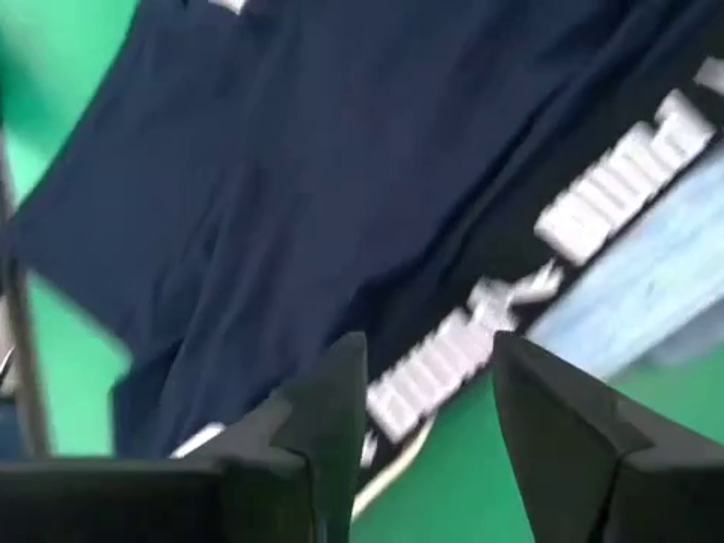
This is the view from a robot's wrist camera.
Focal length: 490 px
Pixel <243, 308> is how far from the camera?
265mm
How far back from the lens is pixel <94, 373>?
297mm
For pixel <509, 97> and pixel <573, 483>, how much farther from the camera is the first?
148mm
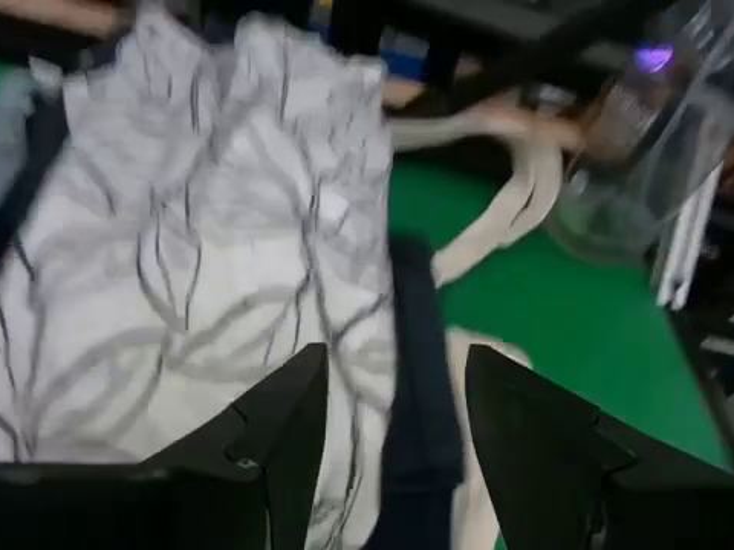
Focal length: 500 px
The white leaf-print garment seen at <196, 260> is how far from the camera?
162mm
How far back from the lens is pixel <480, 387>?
93mm
